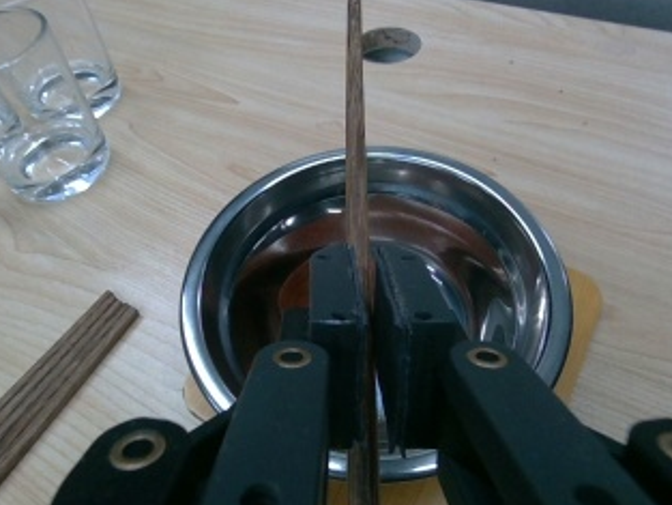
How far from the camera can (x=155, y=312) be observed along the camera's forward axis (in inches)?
8.81

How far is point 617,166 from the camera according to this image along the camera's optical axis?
0.26m

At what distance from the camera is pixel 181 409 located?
0.20 m

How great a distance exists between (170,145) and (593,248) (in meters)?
0.25

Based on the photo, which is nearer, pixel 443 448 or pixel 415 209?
pixel 443 448

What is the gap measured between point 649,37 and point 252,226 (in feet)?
1.02

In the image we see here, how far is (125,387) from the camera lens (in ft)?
0.66

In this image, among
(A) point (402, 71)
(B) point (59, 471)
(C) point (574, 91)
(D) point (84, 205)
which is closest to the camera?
(B) point (59, 471)

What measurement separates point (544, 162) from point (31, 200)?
30.1 centimetres

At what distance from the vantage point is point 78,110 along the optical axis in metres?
0.26

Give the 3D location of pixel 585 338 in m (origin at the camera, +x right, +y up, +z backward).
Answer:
(0.104, -0.036, -0.197)

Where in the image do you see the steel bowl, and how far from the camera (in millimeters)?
(514, 248), 179 millimeters

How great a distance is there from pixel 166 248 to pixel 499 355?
0.21 meters

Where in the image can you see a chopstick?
(355,125)

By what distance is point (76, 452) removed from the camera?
187 millimetres

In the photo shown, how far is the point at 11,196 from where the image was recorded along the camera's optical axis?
0.28 metres

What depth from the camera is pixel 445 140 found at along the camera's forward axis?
280 mm

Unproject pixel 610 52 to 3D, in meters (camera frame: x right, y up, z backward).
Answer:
(0.185, 0.135, -0.318)

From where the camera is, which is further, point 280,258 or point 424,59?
point 424,59
